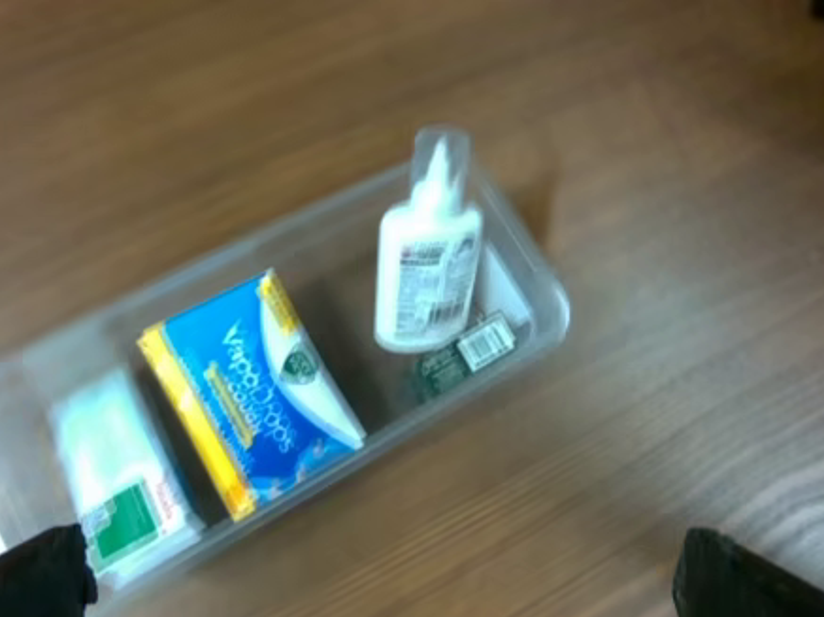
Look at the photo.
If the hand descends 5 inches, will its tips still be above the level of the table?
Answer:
yes
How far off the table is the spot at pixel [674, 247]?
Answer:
0.0 inches
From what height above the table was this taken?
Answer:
16.4 inches
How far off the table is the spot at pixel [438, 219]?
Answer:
3.9 inches
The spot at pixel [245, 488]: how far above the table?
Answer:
3.0 inches
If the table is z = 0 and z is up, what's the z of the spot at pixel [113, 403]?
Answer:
1.8 inches
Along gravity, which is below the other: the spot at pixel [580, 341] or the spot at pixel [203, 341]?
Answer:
the spot at pixel [580, 341]
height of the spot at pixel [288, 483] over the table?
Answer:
2.9 inches
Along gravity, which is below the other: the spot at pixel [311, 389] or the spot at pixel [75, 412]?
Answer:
the spot at pixel [75, 412]
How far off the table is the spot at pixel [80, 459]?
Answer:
2.2 inches
